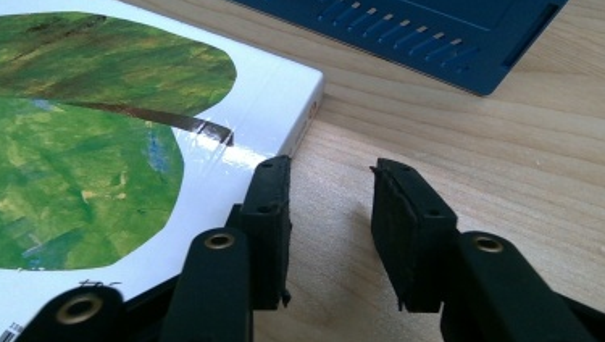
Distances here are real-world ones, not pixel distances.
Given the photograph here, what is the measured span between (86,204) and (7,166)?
0.028 meters

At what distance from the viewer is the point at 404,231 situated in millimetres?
76

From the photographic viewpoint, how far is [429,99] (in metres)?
0.136

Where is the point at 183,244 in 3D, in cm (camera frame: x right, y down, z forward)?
(-3.1, 1.9, 9.1)

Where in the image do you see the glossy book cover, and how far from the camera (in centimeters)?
(228, 147), 10.4 centimeters

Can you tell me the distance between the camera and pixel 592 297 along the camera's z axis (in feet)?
0.347

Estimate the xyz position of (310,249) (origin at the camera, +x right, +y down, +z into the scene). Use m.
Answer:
(0.002, 0.024, 0.107)

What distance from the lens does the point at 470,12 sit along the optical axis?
11.4cm

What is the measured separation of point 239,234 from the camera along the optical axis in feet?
0.226

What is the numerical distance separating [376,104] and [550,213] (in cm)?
7.1

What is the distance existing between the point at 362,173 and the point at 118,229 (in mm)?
76

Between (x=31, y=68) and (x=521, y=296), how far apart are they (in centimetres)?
14.8

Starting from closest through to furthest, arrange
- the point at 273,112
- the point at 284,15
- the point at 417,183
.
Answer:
the point at 417,183 → the point at 273,112 → the point at 284,15

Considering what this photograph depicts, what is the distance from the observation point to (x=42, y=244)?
0.293 feet

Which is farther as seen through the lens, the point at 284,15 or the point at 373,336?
the point at 284,15

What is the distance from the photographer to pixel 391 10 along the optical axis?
125 millimetres

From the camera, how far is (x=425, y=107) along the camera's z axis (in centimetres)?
13.4

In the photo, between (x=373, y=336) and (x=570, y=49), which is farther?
(x=570, y=49)
